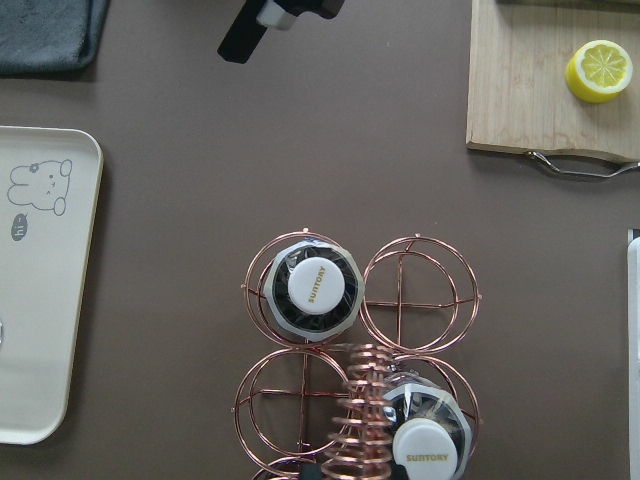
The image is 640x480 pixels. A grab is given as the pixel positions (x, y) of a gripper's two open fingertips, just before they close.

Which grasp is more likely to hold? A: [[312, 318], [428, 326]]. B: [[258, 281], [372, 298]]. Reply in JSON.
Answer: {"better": "B", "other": "finger_hits_object"}

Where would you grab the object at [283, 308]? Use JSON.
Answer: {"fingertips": [[253, 296], [376, 283]]}

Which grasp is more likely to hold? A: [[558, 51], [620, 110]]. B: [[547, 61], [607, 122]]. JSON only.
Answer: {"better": "A", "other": "slips"}

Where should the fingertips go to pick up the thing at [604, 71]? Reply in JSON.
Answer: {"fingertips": [[565, 50], [623, 102]]}

